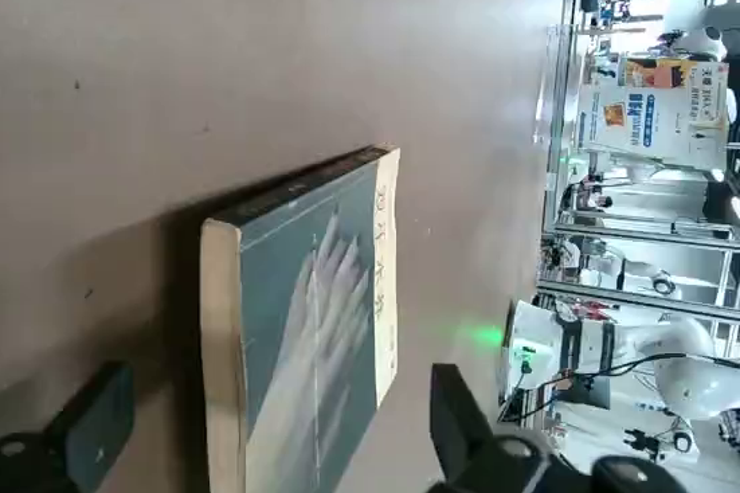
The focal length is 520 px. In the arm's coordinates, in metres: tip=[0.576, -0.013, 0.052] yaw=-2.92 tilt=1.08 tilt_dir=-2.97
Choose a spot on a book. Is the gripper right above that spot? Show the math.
Book: at (300, 262)
Going straight down, the gripper lands at: (232, 358)
Offset right in the picture ~ 0.047 m
Offset up in the picture ~ 0.019 m
Picture right, in the arm's axes = (cos(yaw), sin(yaw)) = (cos(-2.92), sin(-2.92)) = (-0.976, -0.220)
Picture up, in the arm's axes = (-sin(yaw), cos(yaw)) = (0.220, -0.976)
Move = offset right * picture right + offset up * picture up = 0.047 * (-0.976, -0.220) + 0.019 * (0.220, -0.976) = (-0.042, -0.029) m
New position = tip + move = (0.576, -0.013) + (-0.042, -0.029) = (0.534, -0.042) m
Length of the move = sqrt((-0.042)**2 + (-0.029)**2) = 0.051 m
Lined up (within 0.02 m)? 0.051 >= 0.02, so no
